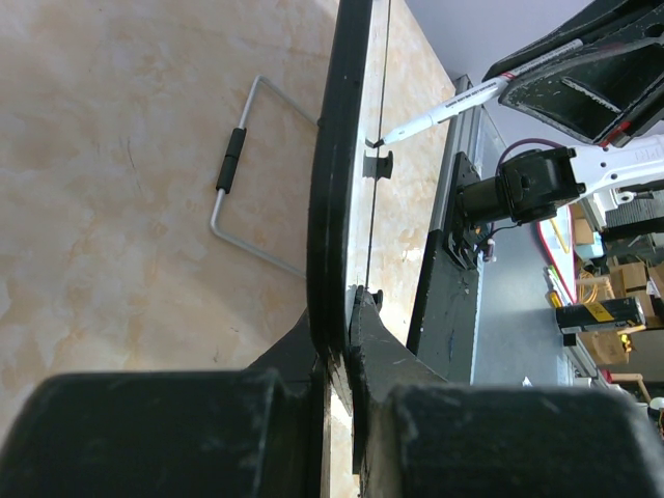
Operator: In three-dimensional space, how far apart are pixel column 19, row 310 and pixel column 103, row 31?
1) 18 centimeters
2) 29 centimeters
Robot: 1
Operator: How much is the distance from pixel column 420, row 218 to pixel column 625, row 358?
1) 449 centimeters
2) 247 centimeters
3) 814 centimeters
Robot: 2
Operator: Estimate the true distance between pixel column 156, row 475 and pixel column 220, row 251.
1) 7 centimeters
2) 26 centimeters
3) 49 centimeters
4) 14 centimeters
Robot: 2
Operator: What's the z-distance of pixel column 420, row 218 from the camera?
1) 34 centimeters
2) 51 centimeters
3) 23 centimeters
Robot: 2
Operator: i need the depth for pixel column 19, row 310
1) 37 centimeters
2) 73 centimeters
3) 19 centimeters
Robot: 3
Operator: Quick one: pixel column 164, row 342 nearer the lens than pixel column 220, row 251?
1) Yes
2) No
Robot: 1
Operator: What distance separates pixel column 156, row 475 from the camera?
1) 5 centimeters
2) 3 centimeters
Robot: 2
